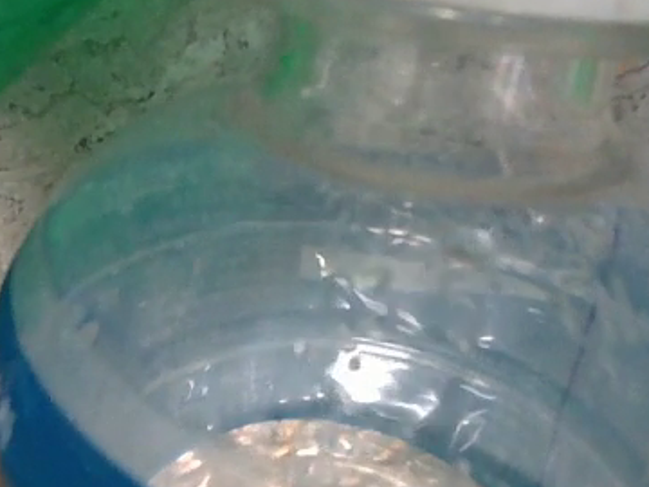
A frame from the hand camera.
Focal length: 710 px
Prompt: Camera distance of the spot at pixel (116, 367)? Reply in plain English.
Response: Roughly 64 millimeters.

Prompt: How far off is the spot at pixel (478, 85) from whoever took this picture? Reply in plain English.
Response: 77 millimeters.

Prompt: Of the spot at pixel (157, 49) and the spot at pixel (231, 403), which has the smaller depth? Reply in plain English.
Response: It looks like the spot at pixel (231, 403) is nearer.

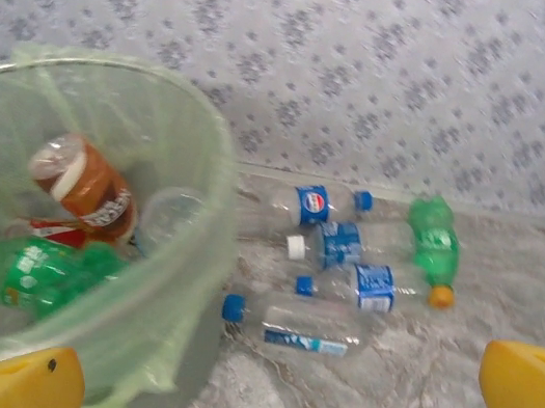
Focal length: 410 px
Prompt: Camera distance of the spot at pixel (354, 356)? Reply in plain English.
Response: Roughly 467 millimeters.

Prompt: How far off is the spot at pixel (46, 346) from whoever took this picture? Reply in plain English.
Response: 169 millimeters.

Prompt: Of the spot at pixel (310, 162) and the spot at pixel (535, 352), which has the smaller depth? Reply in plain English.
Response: It looks like the spot at pixel (535, 352) is nearer.

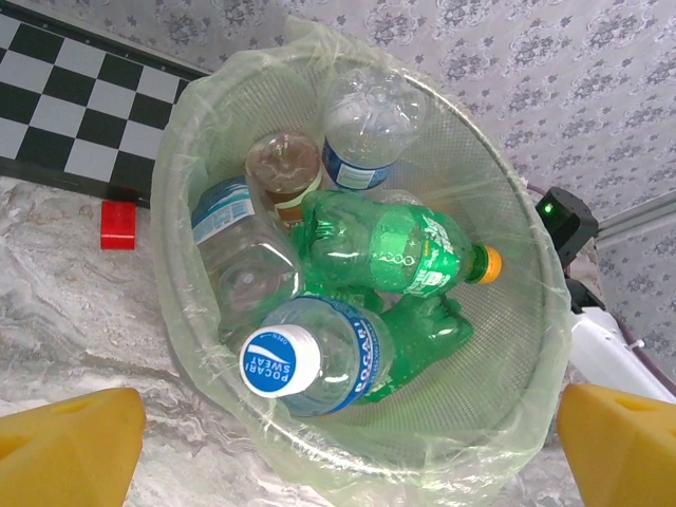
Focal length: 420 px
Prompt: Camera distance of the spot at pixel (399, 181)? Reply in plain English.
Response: Roughly 380 millimeters.

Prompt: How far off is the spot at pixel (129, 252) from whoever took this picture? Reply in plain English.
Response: 441 millimeters.

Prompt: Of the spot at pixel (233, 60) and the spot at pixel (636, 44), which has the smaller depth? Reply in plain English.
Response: It looks like the spot at pixel (233, 60) is nearer.

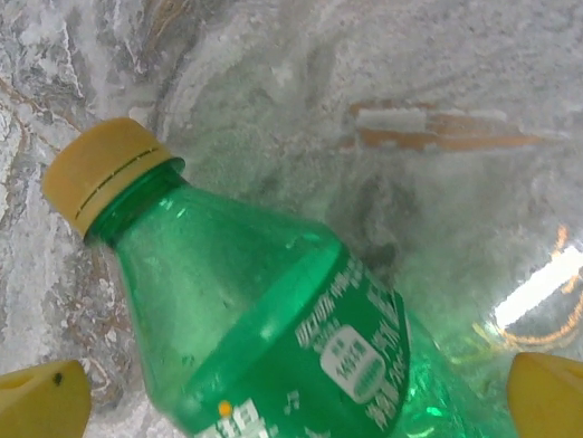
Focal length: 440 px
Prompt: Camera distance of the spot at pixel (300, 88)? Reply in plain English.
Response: Roughly 127 millimeters.

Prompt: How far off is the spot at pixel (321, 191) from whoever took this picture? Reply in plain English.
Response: 134 millimeters.

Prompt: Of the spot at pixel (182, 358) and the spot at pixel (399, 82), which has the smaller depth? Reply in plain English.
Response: It looks like the spot at pixel (182, 358) is nearer.

